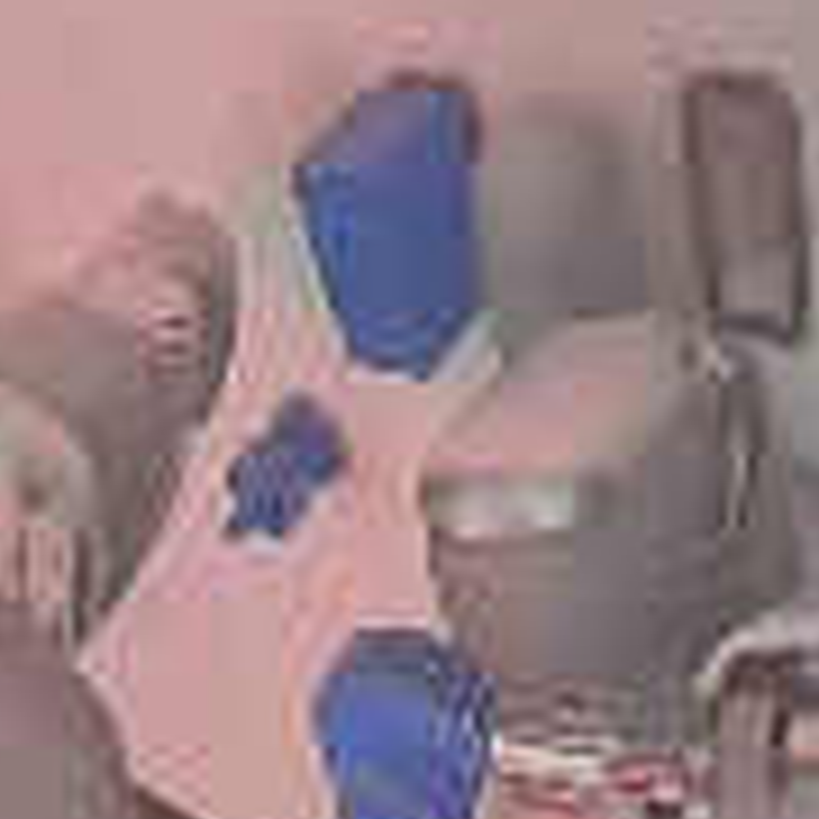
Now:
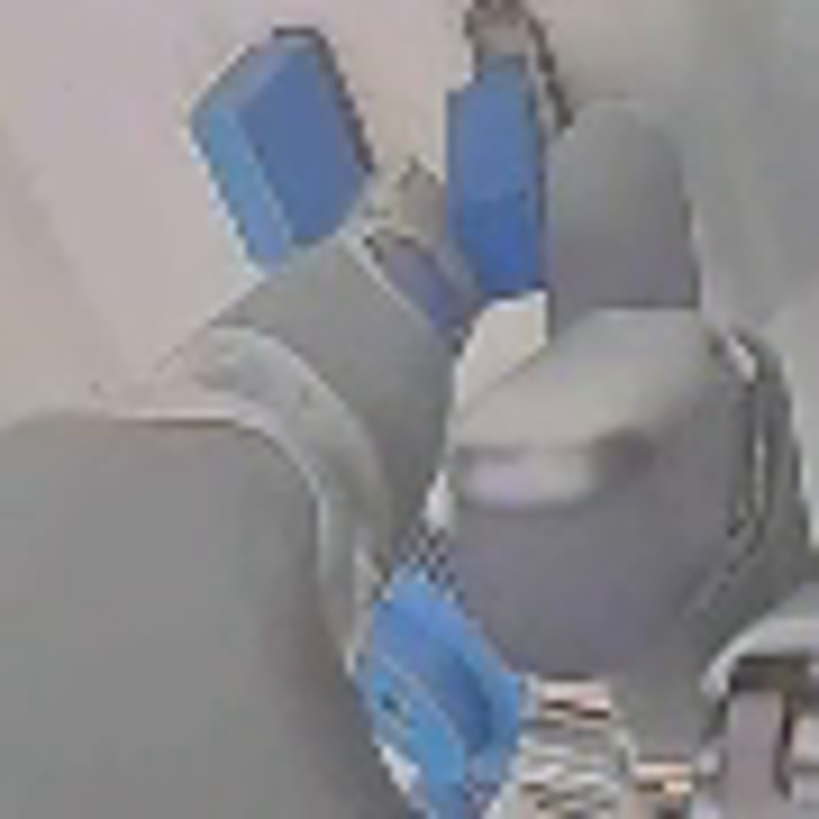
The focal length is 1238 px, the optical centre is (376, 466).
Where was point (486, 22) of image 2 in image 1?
[714, 98]
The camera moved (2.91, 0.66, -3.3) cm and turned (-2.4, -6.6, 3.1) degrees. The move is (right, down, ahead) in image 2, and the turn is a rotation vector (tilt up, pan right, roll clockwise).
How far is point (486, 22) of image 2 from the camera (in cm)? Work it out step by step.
In image 1: (714, 98)
Lens distortion: too large to triangulate
Depth ≈ 13.5 cm
